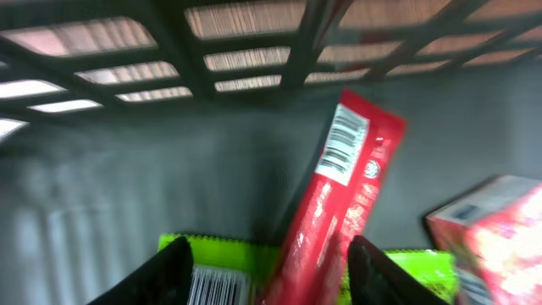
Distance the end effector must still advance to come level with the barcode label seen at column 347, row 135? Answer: About 4.1 cm along the axis.
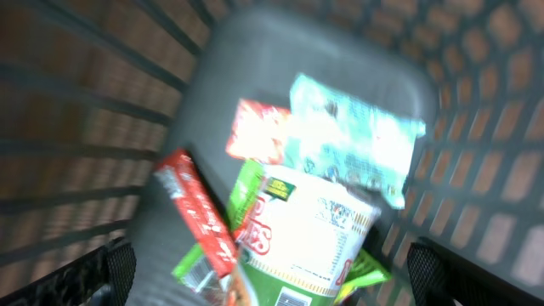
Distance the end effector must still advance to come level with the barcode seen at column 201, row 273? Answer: About 11.0 cm along the axis.
